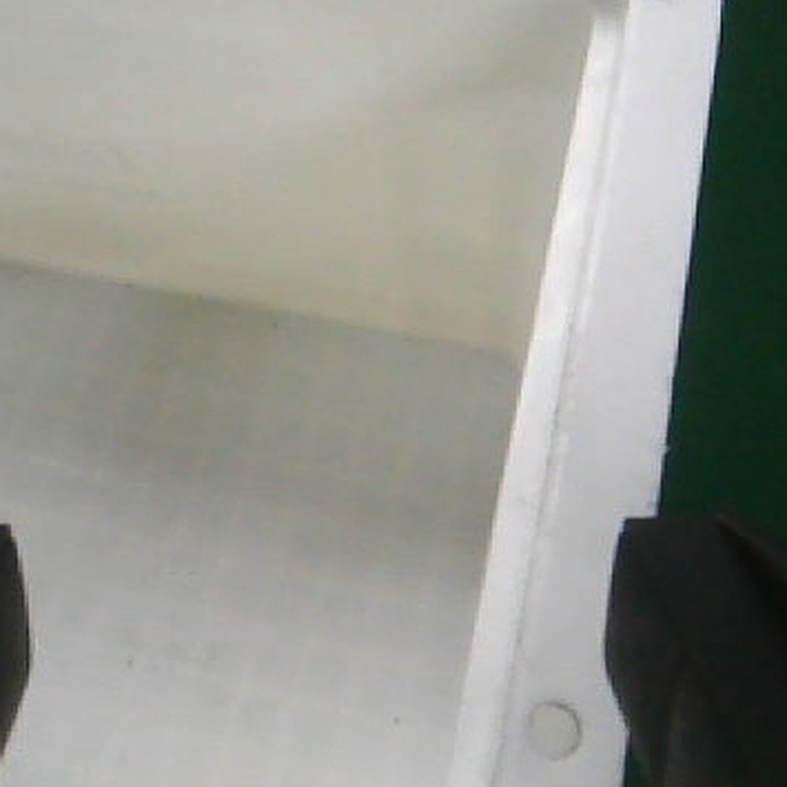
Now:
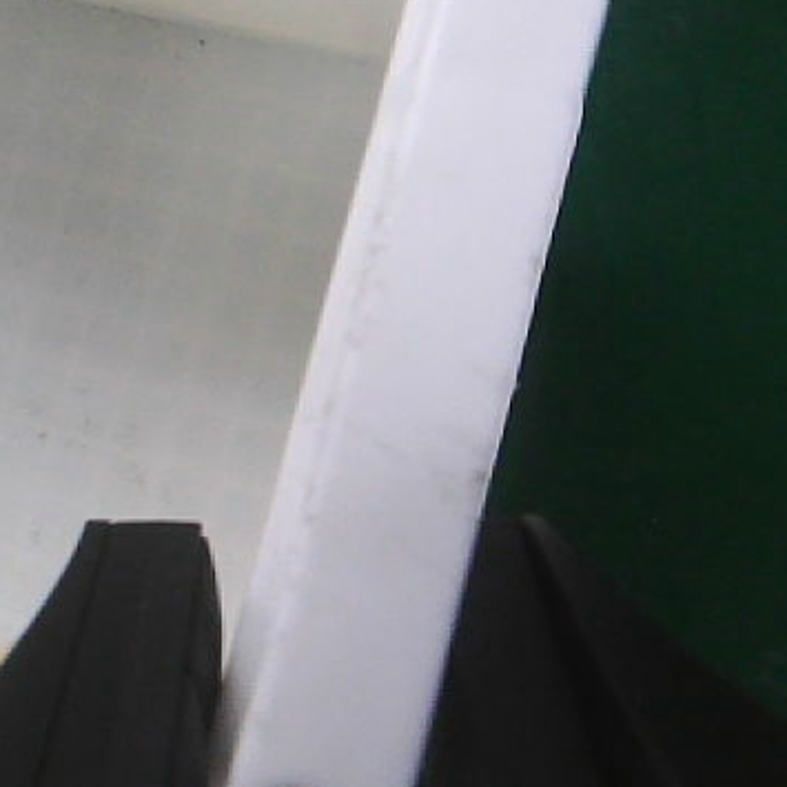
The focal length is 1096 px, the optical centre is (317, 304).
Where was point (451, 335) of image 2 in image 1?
[619, 488]
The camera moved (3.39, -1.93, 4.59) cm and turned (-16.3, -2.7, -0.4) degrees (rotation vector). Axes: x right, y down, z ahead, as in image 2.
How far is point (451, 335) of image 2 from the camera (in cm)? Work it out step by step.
In image 1: (619, 488)
Lens distortion: small
Corrected for the turn = (619, 488) rotated by (16.3, 2.7, 0.4) degrees = (673, 177)
Shift in x = 673 - 451 = 222 px
Pixels from centre = 673 - 317 = 356 px
Depth = (focal length * move right - pixels from centre * move ahead) / shift = (1096 * 3.39 - 356 * 4.59) / 222 = (3715.44 - 1634.04) / 222 = 2081.4 / 222 = 9.4 cm
